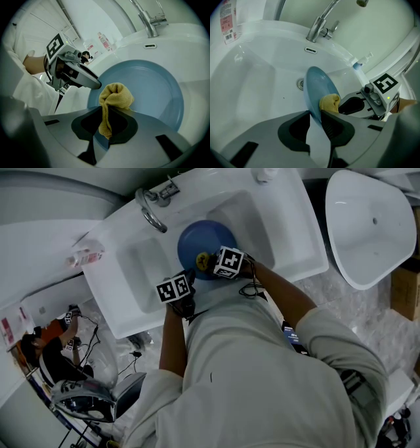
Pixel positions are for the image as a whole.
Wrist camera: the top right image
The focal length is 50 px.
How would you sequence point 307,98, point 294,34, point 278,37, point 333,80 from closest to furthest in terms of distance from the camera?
point 307,98
point 278,37
point 294,34
point 333,80

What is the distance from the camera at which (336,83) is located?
1.170ft

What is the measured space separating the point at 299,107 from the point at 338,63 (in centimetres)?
30.4

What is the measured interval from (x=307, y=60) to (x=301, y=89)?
13.4 cm

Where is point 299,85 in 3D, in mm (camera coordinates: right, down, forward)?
(-69, 8, 241)

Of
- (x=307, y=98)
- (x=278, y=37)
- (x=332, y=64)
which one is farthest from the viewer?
(x=332, y=64)

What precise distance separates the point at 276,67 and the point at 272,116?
20.0 cm

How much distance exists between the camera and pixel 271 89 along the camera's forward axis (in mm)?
173

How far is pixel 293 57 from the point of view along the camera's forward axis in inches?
8.10

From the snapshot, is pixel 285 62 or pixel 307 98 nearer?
pixel 307 98

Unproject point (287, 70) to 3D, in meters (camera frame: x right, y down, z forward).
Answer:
(-0.131, -0.065, 0.238)

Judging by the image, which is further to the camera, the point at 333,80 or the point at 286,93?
the point at 333,80

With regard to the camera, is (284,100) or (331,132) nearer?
(331,132)

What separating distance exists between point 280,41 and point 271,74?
0.14 meters

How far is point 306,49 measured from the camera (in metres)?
0.20

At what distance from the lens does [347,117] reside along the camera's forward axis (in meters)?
0.06

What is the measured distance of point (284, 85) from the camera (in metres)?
0.21

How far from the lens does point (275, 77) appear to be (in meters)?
0.20

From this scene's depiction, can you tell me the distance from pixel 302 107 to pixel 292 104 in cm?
3.8

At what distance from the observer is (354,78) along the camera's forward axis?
1.032 feet

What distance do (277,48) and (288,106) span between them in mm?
222

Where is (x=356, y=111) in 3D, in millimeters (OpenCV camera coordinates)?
(102, 69, 109)

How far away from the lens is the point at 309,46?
0.19 m
